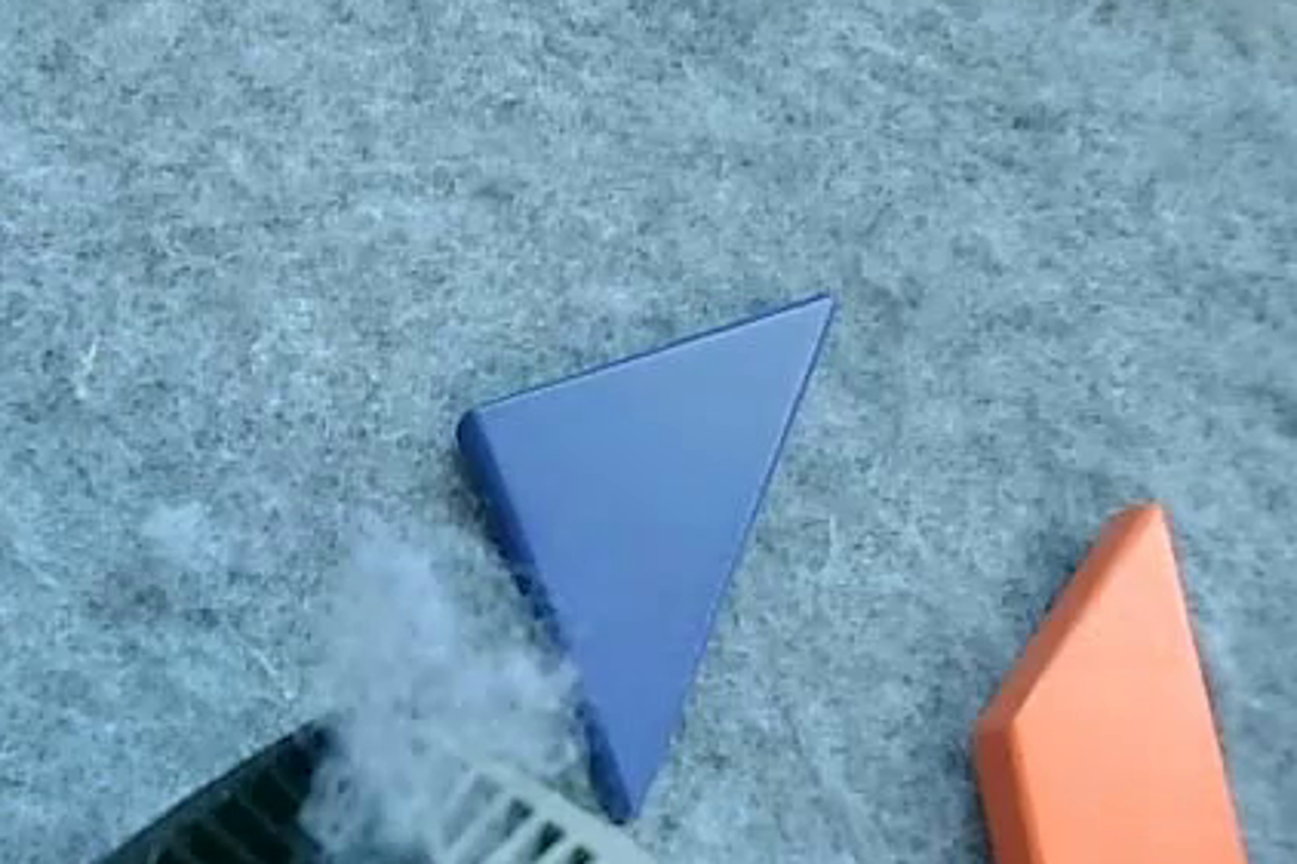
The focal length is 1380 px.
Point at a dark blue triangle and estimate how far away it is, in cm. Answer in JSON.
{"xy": [653, 508], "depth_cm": 14.6}
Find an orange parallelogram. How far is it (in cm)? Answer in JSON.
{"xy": [1114, 834], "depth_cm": 14.4}
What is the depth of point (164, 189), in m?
0.155
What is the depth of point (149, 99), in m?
0.157
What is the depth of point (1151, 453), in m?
0.164
